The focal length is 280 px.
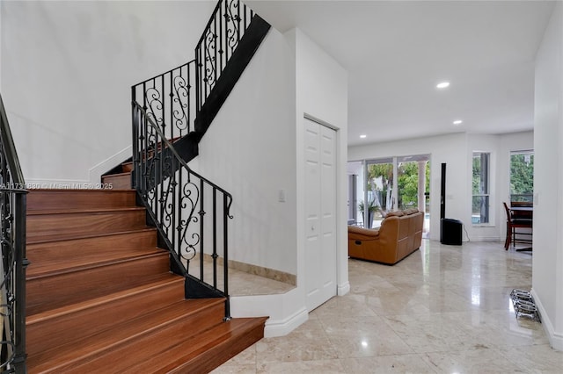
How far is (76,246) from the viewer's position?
209cm

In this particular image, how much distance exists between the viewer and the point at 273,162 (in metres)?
2.71

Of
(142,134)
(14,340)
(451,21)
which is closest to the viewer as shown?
(14,340)

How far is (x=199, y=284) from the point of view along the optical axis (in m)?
2.32

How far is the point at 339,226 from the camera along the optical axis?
3.18 m

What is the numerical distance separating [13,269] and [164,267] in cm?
110

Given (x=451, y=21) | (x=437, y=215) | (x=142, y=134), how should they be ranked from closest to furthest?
(x=451, y=21), (x=142, y=134), (x=437, y=215)

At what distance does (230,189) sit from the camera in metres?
3.24

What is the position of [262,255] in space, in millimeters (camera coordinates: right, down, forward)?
(-197, 720, 2887)

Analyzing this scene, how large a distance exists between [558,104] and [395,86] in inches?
78.4

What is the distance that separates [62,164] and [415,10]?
4359 millimetres

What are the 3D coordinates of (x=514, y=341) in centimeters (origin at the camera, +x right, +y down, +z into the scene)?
(190, 126, 226)

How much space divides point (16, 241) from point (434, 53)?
12.2 ft

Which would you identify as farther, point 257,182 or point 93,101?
point 93,101

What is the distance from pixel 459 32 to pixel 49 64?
15.4 feet

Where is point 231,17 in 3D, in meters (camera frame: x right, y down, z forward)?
(-0.59, -2.02, 3.29)

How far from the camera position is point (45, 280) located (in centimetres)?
174

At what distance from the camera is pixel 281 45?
104 inches

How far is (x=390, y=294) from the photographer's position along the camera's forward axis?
3303mm

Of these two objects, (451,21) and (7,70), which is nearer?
(451,21)

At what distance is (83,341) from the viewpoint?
5.41 feet

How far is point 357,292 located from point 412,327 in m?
0.89

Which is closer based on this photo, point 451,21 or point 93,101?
point 451,21
